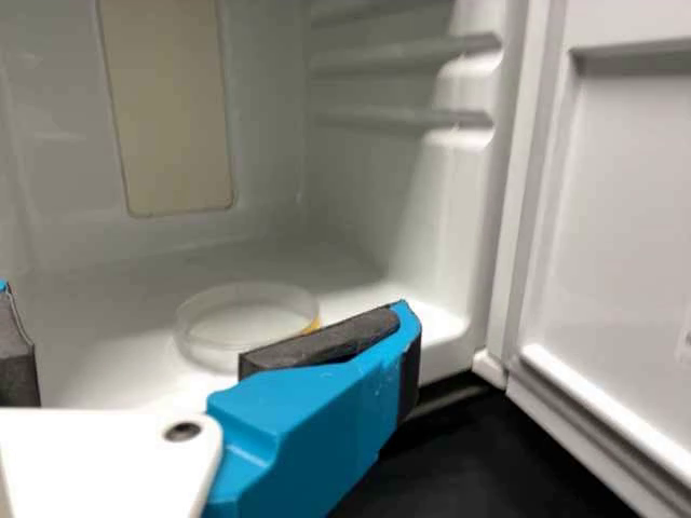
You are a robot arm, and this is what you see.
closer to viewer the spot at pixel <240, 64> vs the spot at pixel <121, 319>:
spot at pixel <121, 319>
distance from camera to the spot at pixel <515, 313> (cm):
30.7
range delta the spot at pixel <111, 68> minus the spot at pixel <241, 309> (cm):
6.1
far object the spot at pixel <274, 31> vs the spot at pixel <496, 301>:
spot at pixel <274, 31>
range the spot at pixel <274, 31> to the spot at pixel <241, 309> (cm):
28.8
